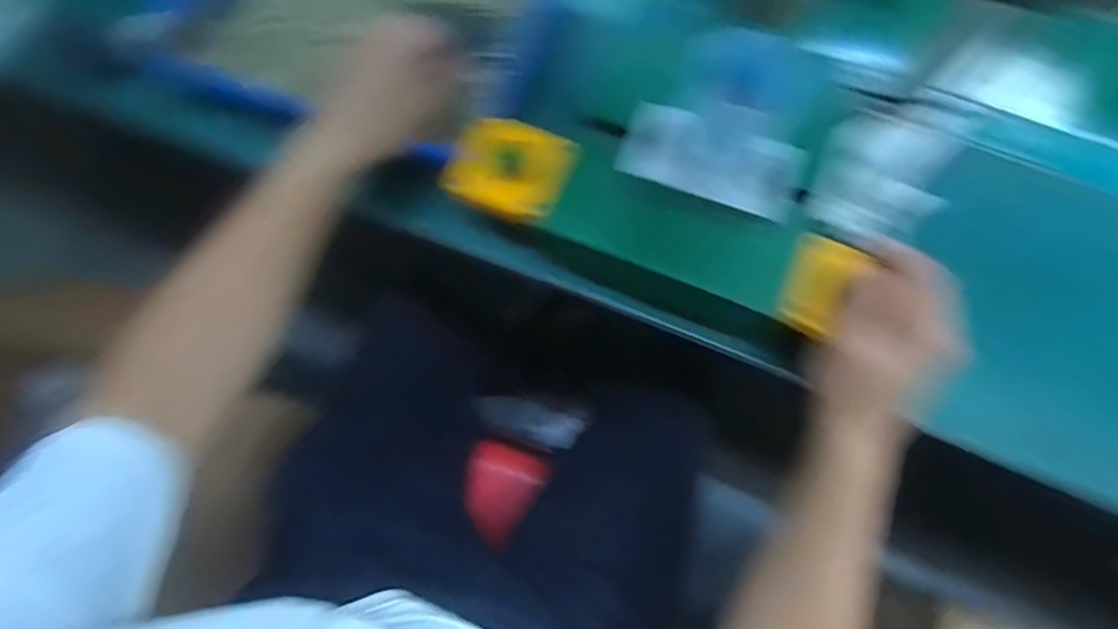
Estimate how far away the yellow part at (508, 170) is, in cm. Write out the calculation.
Opposite edges: (457, 142), (561, 191)
Actual size ~ 8.6 cm
Apparent size = sqrt((561 - 457)**2 + (191 - 142)**2) = 115 px
Focal length ~ 560 px
Distance = focal length * actual size / apparent size = 560 * 8.6 / 115 = 41.9 cm
